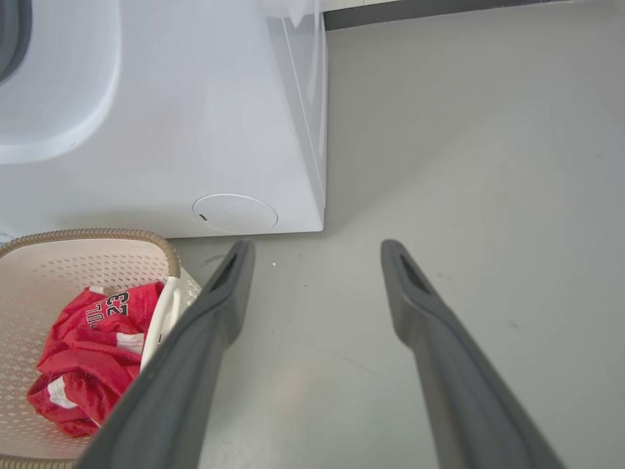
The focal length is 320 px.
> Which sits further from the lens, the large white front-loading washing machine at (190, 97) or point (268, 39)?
the large white front-loading washing machine at (190, 97)
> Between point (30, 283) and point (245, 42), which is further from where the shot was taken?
point (30, 283)
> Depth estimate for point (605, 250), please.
about 42.1cm
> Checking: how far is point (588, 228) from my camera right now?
about 43.8cm
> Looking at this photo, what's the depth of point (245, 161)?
about 33.1cm
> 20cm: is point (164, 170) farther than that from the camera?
yes
